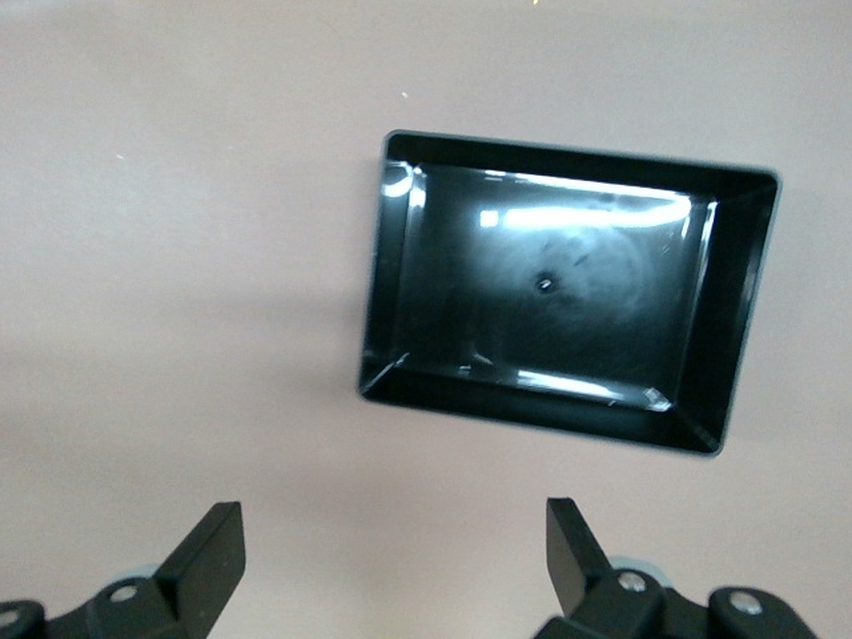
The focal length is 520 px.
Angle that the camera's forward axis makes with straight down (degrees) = 12
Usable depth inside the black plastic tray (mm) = 74
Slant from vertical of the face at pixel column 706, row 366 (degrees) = 8
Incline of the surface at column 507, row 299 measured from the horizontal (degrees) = 0
